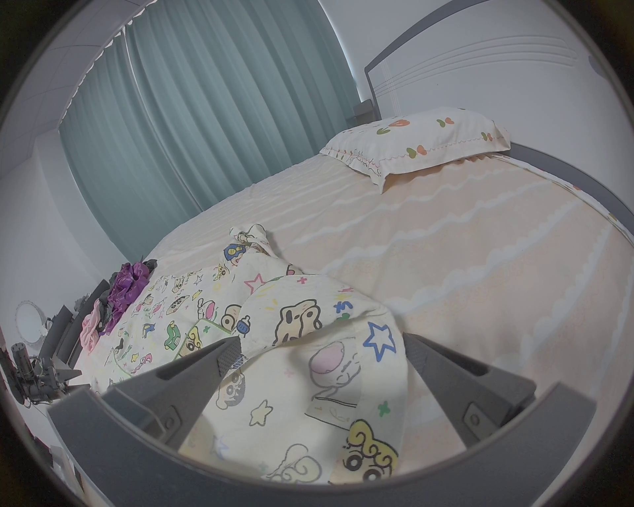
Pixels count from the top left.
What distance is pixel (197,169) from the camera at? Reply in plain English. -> Approximately 119.2 cm.
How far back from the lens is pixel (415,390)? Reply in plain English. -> The depth is 7.6 cm.
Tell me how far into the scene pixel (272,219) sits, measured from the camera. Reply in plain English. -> Approximately 37.8 cm.
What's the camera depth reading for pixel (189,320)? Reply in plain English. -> The camera is 19.3 cm from pixel (189,320).
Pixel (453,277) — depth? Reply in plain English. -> Roughly 12.1 cm from the viewpoint.
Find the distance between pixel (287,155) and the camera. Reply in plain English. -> Maybe 124.9 cm.
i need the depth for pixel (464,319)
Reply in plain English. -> Roughly 9.4 cm.
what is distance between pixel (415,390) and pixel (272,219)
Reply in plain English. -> It comes to 37.7 cm.
